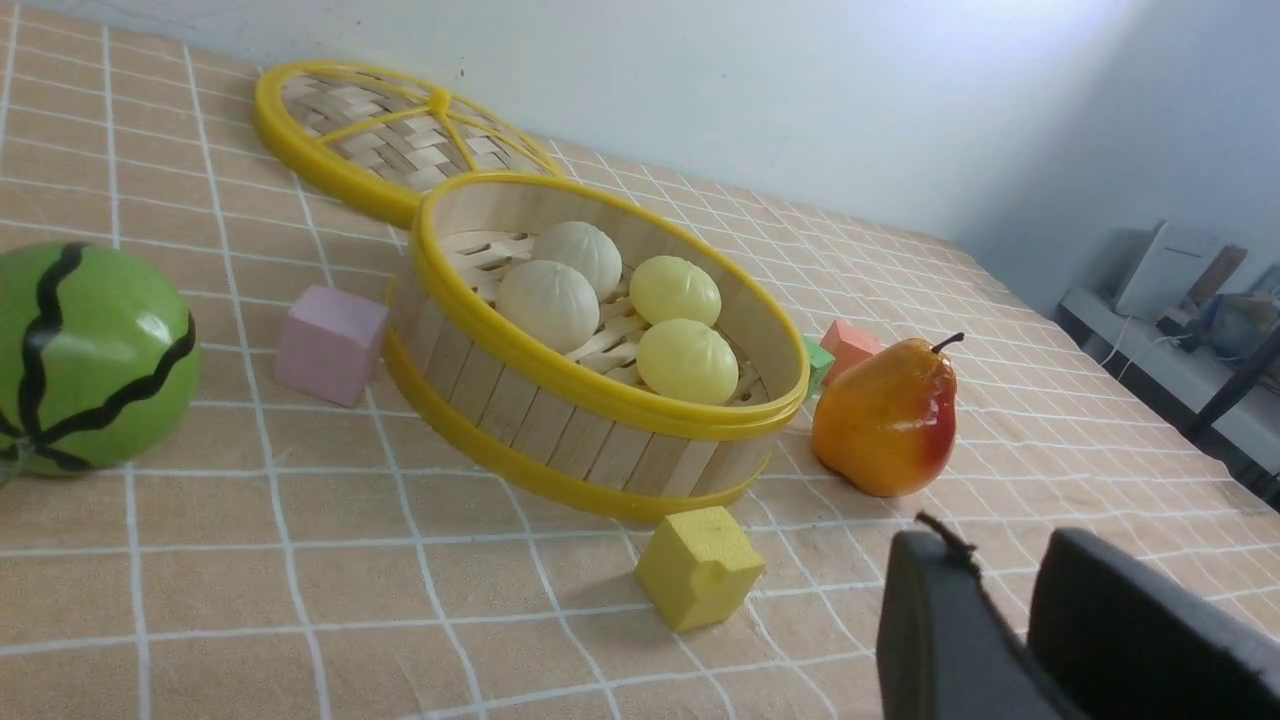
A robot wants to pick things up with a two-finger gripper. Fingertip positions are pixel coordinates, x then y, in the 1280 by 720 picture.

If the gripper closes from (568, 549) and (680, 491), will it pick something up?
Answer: No

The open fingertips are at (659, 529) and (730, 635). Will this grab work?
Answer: Yes

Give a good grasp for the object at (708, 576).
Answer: [[627, 570], [755, 596]]

